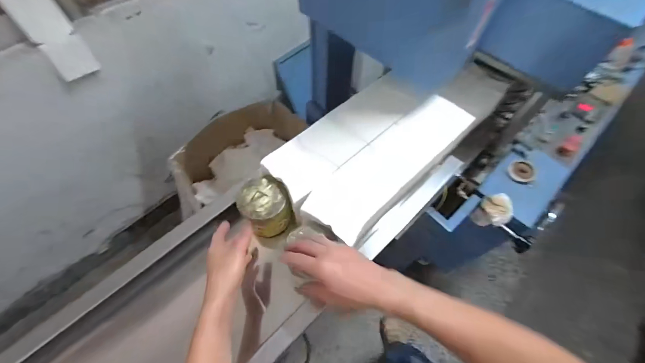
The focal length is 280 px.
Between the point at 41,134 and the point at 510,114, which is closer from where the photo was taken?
the point at 510,114

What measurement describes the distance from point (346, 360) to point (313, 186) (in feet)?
3.495

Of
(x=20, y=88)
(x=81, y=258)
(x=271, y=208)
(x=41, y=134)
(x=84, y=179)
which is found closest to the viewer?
(x=271, y=208)

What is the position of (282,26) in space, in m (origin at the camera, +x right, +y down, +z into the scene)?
(-0.183, -0.707, 1.300)

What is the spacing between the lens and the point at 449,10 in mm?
551

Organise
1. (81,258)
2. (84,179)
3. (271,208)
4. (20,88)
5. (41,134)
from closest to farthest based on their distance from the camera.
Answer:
(271,208)
(20,88)
(41,134)
(84,179)
(81,258)

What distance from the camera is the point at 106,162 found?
1219 mm

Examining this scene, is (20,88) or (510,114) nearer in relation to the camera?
(510,114)

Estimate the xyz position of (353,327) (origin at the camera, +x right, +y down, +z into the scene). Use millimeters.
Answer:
(143, 670, 1299)

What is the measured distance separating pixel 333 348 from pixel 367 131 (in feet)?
3.589

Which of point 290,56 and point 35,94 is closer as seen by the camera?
point 35,94

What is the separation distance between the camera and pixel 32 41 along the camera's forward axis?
0.814 metres

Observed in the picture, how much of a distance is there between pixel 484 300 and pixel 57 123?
1935mm

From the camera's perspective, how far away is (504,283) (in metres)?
1.382

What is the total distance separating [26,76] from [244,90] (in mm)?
718

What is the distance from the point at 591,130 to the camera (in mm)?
962

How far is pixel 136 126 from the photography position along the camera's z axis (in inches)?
46.68

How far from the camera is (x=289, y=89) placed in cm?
150.5

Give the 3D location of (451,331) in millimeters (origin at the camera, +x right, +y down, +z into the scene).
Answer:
(161, 186, 352)

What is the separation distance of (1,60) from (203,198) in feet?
2.308

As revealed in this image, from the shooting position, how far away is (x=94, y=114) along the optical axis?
3.461 feet

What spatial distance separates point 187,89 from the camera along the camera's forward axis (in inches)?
47.53

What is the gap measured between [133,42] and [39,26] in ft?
0.788
